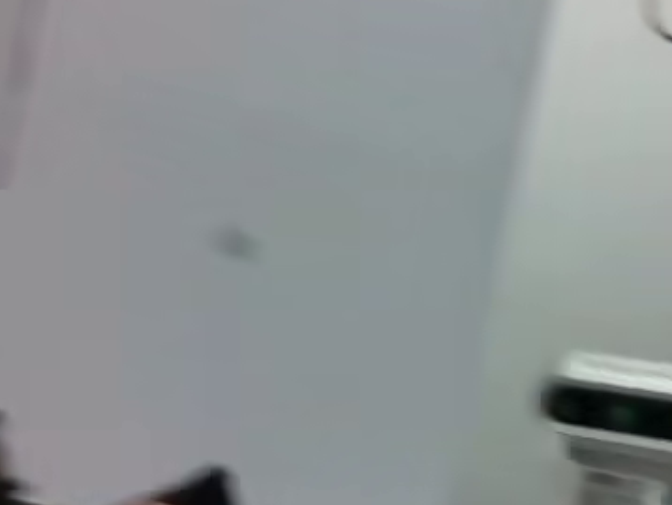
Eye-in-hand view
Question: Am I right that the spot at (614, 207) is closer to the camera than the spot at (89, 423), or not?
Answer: No

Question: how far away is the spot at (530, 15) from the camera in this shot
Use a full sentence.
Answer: Along the camera's viewing axis, the spot at (530, 15) is 92 cm out.

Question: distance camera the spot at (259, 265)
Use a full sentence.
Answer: The spot at (259, 265) is at a depth of 96 cm.

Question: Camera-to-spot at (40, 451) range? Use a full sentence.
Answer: The distance from the camera to the spot at (40, 451) comes out to 95 cm.

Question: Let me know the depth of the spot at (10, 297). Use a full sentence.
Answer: Relative to the camera, the spot at (10, 297) sits at a depth of 86 cm.

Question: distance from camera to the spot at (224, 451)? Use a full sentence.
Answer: The spot at (224, 451) is at a depth of 96 cm.

